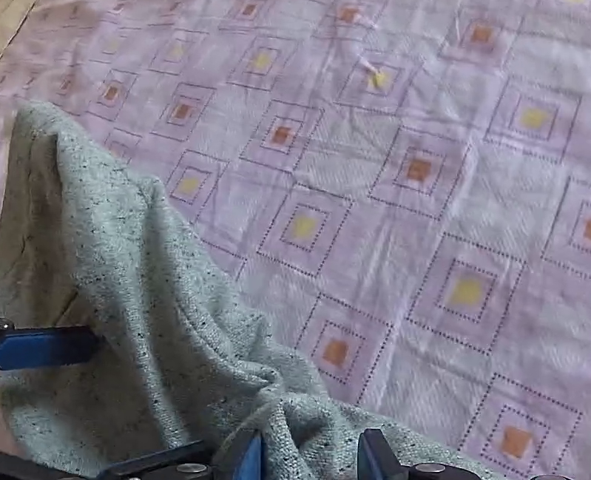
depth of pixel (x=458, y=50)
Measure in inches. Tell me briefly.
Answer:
The scene depth at pixel (x=458, y=50) is 9.9 in.
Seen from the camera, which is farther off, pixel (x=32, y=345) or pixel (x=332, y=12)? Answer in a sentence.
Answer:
Of pixel (x=32, y=345) and pixel (x=332, y=12), the one sitting further away is pixel (x=332, y=12).
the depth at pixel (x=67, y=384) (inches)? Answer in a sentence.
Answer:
The estimated depth of pixel (x=67, y=384) from the camera is 8.5 in.
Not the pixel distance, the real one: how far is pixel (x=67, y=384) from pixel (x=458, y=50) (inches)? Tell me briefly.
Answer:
Going straight from pixel (x=67, y=384) to pixel (x=458, y=50) covers 9.3 in.
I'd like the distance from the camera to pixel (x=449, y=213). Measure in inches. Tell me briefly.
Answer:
The distance from the camera to pixel (x=449, y=213) is 8.5 in.
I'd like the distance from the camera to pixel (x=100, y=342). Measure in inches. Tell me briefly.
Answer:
Along the camera's viewing axis, pixel (x=100, y=342) is 8.4 in out.
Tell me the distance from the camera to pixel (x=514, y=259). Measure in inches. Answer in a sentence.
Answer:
The estimated depth of pixel (x=514, y=259) from the camera is 7.8 in.
